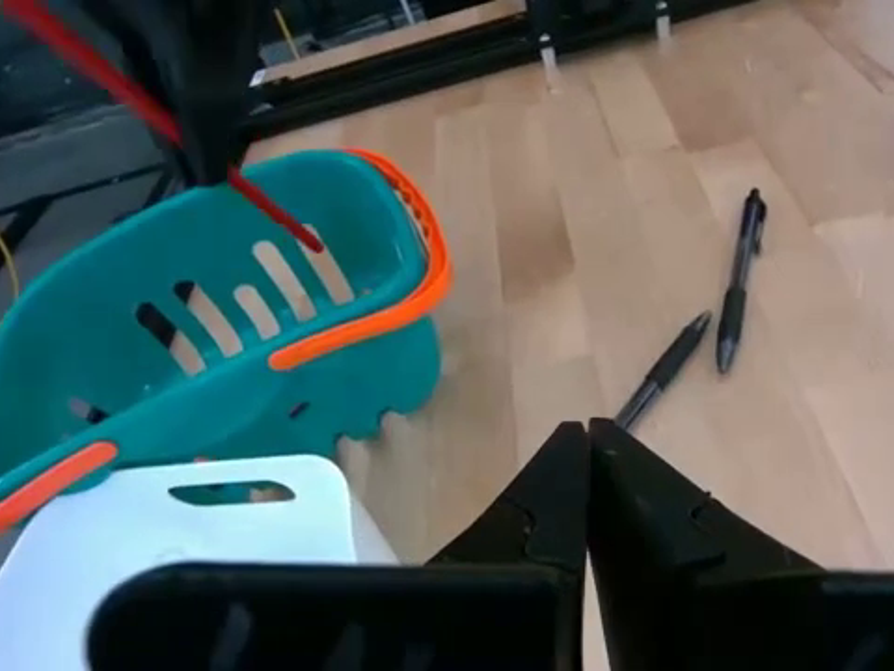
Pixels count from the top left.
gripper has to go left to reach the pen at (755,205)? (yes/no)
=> No
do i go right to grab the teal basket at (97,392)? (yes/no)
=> No
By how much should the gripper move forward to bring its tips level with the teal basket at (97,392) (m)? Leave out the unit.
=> 0.205
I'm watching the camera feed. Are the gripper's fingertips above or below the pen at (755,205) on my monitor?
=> Below
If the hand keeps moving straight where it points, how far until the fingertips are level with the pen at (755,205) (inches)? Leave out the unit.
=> 10.8
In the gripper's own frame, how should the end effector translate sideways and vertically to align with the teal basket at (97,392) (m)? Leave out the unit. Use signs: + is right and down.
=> -0.252, 0.085
